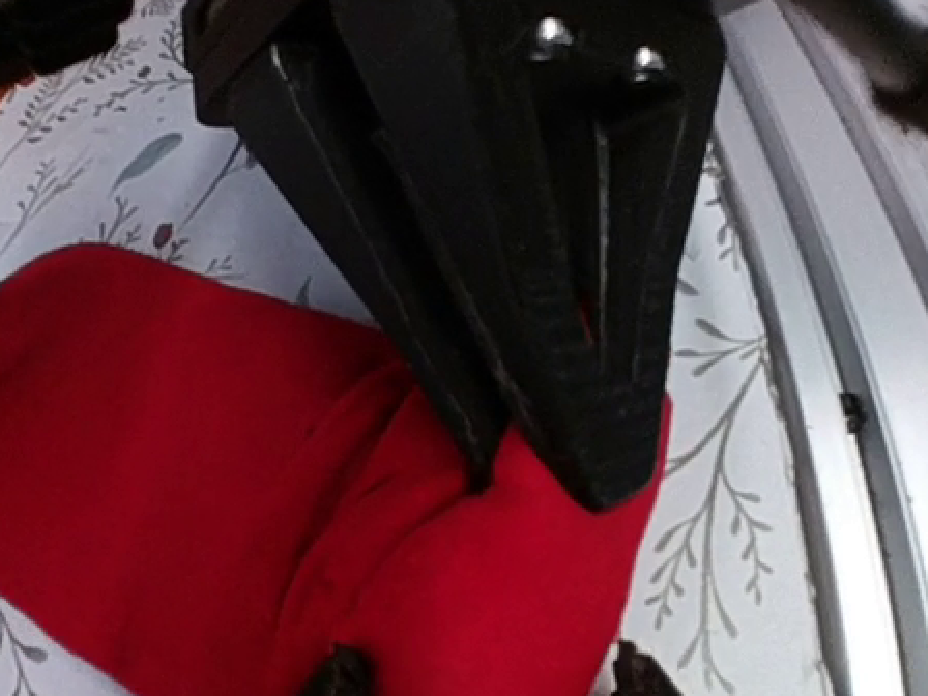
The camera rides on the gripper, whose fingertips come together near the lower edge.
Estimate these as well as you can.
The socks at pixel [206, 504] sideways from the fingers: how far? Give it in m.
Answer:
0.052 to the left
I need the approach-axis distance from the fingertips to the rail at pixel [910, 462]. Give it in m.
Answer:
0.035
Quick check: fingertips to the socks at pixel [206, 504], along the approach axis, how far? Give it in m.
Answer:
0.032
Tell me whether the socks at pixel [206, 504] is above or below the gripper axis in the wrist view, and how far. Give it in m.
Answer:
0.006 up
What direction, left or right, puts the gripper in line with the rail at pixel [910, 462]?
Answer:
right
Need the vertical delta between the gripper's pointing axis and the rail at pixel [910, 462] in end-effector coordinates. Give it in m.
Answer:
0.011 up
